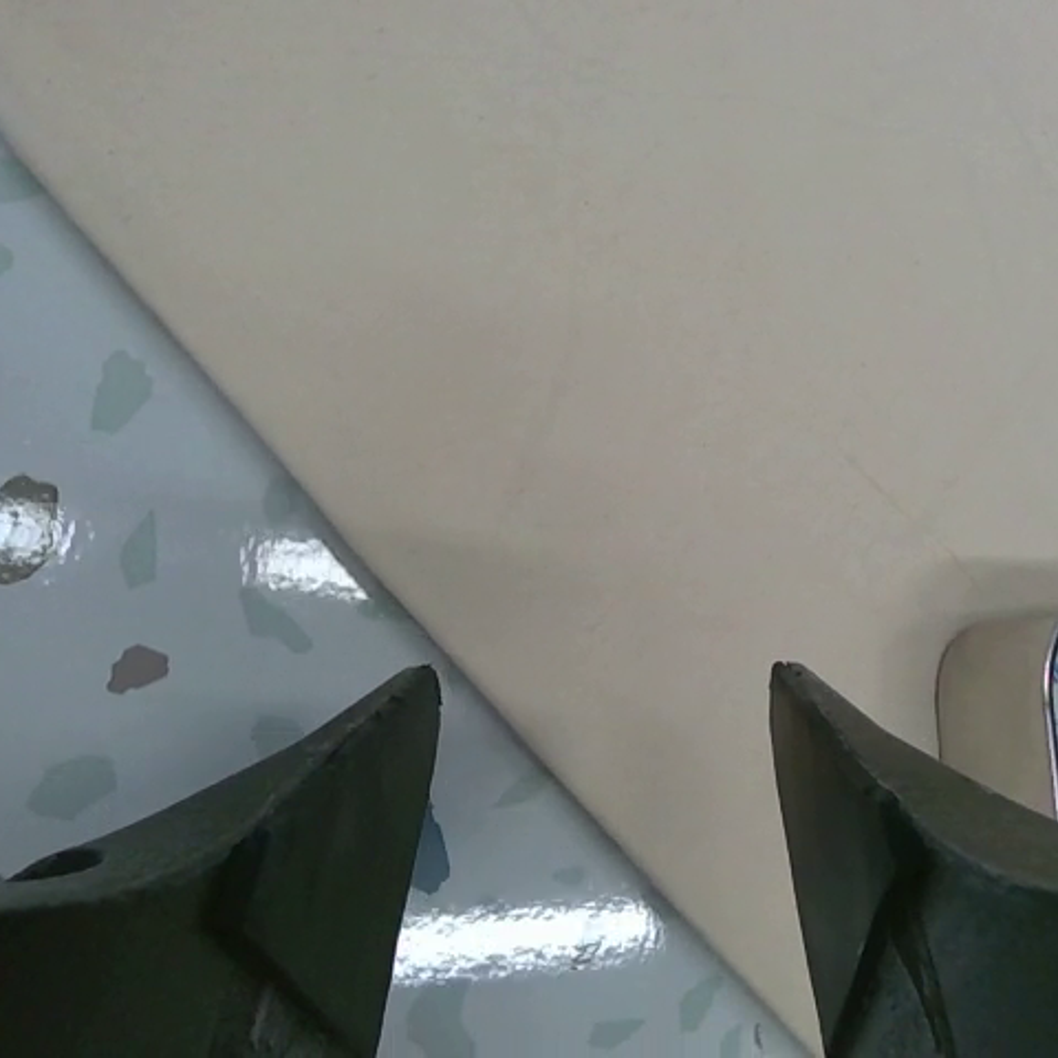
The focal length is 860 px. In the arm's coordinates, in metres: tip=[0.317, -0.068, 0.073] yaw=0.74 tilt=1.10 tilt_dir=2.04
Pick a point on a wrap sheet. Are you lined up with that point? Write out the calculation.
Wrap sheet: at (699, 342)
Where the gripper would land if lowered straight down: (489, 682)
Gap right in the picture ≈ 0.057 m
Gap up in the picture ≈ 0.097 m
Picture right, in the arm's axes = (cos(yaw), sin(yaw)) = (cos(0.74), sin(0.74)) = (0.738, 0.674)
Picture up, in the arm's axes = (-sin(yaw), cos(yaw)) = (-0.674, 0.738)
Move = gap right · picture right + gap up · picture up = 0.057 · (0.738, 0.674) + 0.097 · (-0.674, 0.738) = (-0.023, 0.110) m
Target = tip + move = (0.317, -0.068) + (-0.023, 0.110) = (0.294, 0.042) m
Distance to move = √((-0.023)² + 0.110²) = 0.112 m
Lined up (within 0.02 m)? 0.112 ≥ 0.02, so no
